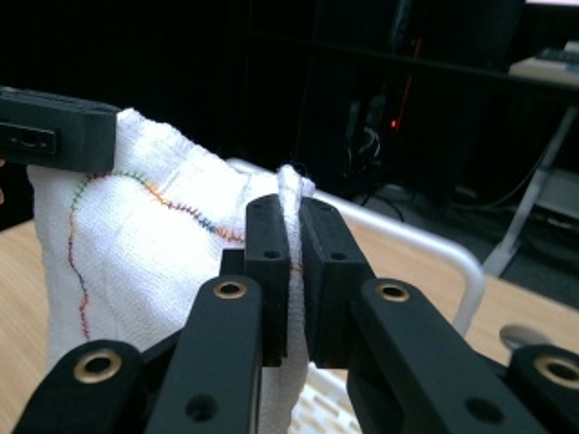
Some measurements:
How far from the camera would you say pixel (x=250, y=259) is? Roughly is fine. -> 3 in
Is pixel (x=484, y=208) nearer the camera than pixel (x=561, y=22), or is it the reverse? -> Pixel (x=561, y=22)
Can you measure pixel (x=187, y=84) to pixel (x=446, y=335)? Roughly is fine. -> 58 in
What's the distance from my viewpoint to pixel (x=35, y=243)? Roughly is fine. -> 18 in
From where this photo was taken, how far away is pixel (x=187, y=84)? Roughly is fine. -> 55 in
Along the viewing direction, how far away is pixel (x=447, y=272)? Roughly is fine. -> 19 in
